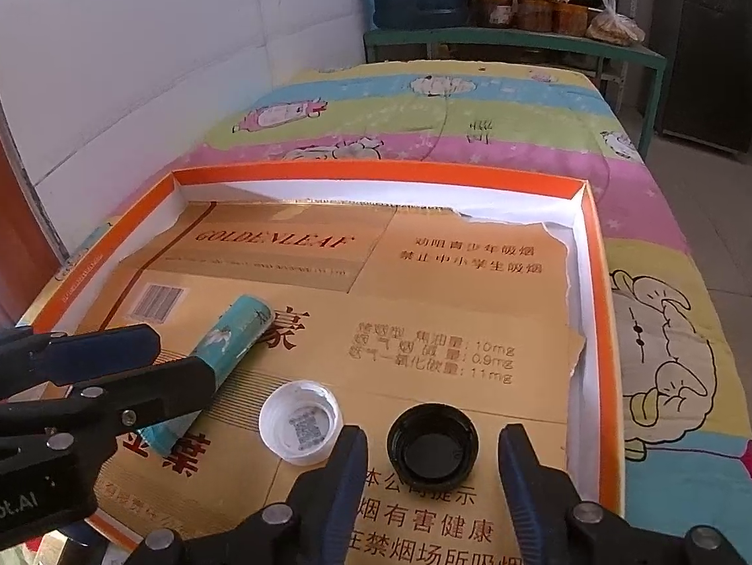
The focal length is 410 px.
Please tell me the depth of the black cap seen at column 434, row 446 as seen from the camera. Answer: 13.5 centimetres
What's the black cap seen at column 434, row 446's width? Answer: 3.0 centimetres
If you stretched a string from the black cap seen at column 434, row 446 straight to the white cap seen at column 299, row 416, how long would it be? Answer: 5.1 centimetres
